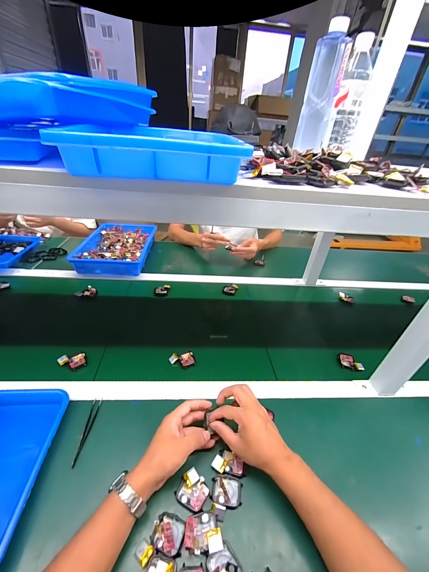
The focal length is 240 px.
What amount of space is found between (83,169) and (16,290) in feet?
2.209

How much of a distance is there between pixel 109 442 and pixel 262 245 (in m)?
0.794

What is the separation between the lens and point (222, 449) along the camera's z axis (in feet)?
1.370

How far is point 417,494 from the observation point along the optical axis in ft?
1.261

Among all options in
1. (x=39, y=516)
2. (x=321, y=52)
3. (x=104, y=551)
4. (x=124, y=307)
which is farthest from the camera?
(x=124, y=307)

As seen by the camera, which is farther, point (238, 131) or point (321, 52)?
point (238, 131)

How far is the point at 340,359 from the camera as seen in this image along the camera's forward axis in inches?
23.67

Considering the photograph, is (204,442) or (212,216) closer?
(212,216)

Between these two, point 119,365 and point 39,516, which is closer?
point 39,516

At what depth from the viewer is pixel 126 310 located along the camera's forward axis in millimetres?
719

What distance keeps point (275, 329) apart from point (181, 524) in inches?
22.31

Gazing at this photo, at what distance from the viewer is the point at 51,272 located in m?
0.812

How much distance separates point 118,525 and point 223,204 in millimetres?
437

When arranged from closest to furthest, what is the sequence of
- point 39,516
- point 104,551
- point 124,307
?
point 104,551 < point 39,516 < point 124,307

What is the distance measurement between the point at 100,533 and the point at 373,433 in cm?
47.8

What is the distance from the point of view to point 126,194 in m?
0.315

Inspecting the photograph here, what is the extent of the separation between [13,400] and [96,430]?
0.570 ft

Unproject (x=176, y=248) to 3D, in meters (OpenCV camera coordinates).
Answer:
(-0.163, -0.160, 1.025)

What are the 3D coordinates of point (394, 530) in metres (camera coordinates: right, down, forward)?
(0.273, 0.370, 0.360)

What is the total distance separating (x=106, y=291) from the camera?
74.4 cm

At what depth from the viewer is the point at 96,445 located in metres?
0.415

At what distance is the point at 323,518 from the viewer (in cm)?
30.5

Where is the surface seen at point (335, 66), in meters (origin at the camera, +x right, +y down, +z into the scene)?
(0.219, -0.399, 0.432)
